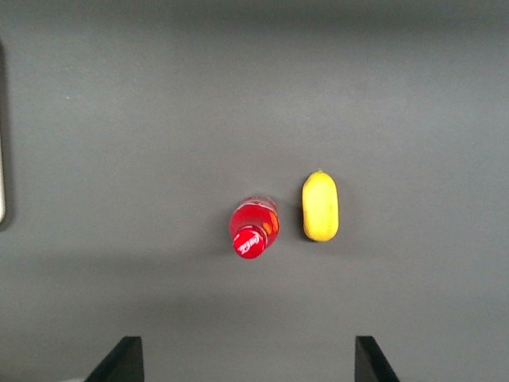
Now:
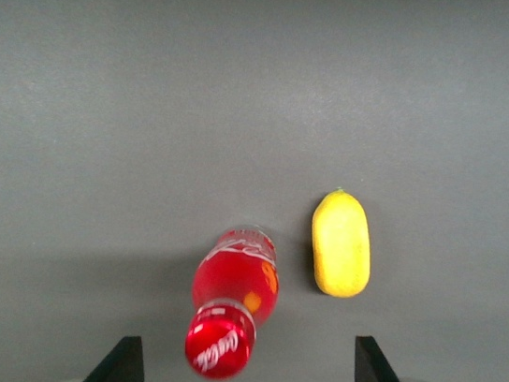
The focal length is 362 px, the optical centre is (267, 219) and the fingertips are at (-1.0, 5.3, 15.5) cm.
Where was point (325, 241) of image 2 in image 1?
[309, 203]
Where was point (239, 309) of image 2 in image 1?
[259, 228]
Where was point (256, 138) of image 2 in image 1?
[264, 135]
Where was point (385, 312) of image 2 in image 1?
[352, 255]
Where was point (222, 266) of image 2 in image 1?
[247, 212]
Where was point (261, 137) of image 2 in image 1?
[268, 135]
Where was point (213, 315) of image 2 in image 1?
[245, 228]
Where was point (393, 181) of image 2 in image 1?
[357, 165]
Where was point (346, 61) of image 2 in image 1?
[326, 83]
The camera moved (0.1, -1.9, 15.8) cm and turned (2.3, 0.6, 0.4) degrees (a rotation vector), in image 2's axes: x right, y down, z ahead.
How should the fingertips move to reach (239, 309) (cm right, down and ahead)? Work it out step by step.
In image 1: (259, 228)
Lens distortion: small
Without the rotation = (259, 228) rotated by (-2.3, -0.6, -0.4) degrees = (255, 243)
Parallax in y = 243 − 309 = -66 px
Pixels from centre = 243 − 219 = 24 px
Depth = (focal length × move down − pixels from centre × move ahead) ÷ parallax = (362 × (-1.9) − 24 × 15.8) ÷ (-66) = (-687.8 − 379.2) ÷ (-66) = -1067 ÷ (-66) = 16.2 cm
Right of the camera = (x − centre x) × depth ÷ focal length = (239 − 267) × 16.2 ÷ 362 = -1.3 cm
Down from the camera = (y − centre y) × depth ÷ focal length = (309 − 219) × 16.2 ÷ 362 = 4.0 cm
From the fingertips = (right, down, depth) − fingertips = (-1.3, 4.0, 16.2) − (-1.0, 5.3, 15.5) = (-0.3, -1.3, 0.7) cm
Between the fingers? maybe
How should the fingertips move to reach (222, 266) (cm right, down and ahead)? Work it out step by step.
In image 1: (247, 212)
Lens distortion: small
Without the rotation = (247, 212) rotated by (-2.3, -0.6, -0.4) degrees = (243, 227)
Parallax in y = 227 − 266 = -39 px
Pixels from centre = 227 − 219 = 8 px
Depth = (focal length × move down − pixels from centre × move ahead) ÷ parallax = (362 × (-1.9) − 8 × 15.8) ÷ (-39) = (-687.8 − 126.4) ÷ (-39) = -814.2 ÷ (-39) = 20.9 cm
Right of the camera = (x − centre x) × depth ÷ focal length = (222 − 267) × 20.9 ÷ 362 = -2.6 cm
Down from the camera = (y − centre y) × depth ÷ focal length = (266 − 219) × 20.9 ÷ 362 = 2.7 cm
From the fingertips = (right, down, depth) − fingertips = (-2.6, 2.7, 20.9) − (-1.0, 5.3, 15.5) = (-1.6, -2.6, 5.4) cm
Between the fingers? no
